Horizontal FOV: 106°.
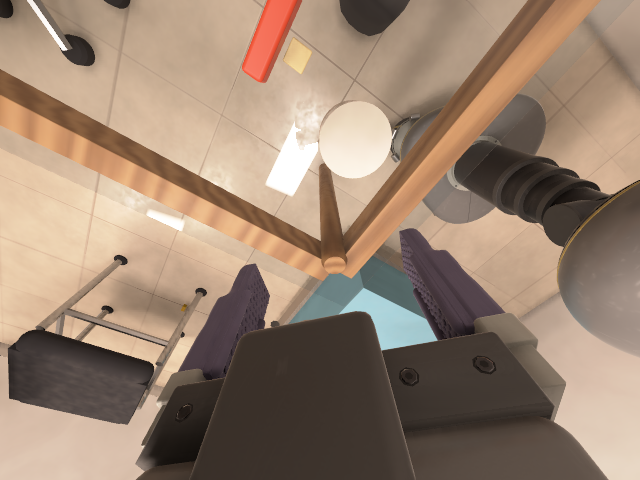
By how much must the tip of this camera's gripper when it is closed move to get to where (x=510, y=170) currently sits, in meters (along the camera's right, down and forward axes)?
(0.494, -0.199, 0.483)

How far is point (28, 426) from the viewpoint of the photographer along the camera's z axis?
1.55 m

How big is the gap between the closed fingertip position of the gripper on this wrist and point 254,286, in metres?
0.05

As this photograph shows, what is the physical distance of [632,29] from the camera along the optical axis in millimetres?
813

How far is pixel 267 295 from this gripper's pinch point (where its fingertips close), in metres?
0.05

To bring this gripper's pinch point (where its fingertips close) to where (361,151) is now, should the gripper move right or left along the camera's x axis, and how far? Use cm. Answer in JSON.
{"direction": "right", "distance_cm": 4.6}

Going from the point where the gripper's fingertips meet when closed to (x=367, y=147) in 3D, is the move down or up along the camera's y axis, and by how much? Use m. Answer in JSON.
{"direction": "up", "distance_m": 0.133}

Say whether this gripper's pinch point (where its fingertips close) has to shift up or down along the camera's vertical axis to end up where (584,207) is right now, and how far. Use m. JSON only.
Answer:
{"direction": "up", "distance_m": 0.079}

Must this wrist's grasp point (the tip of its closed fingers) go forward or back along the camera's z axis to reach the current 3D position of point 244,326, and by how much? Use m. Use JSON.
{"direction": "back", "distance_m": 0.034}

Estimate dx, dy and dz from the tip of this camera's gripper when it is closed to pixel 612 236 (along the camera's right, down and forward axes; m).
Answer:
(0.402, -0.021, 0.183)

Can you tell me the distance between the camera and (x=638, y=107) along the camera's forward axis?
1035mm

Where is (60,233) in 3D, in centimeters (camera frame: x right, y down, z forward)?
(-139.7, -3.5, 131.2)

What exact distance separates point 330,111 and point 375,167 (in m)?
0.09

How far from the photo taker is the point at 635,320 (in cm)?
33.2

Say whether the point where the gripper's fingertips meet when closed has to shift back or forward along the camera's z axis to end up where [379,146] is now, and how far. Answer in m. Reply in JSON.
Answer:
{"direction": "forward", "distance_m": 0.149}

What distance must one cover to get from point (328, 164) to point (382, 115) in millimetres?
85

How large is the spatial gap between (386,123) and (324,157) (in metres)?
0.08

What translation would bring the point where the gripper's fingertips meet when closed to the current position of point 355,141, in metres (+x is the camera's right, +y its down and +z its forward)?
(0.038, -0.139, 0.146)

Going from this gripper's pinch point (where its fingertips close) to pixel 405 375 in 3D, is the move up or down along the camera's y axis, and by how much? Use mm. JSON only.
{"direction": "down", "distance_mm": 17}

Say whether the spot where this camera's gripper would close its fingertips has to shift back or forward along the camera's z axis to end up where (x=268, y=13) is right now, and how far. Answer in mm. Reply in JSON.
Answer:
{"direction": "forward", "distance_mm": 88}
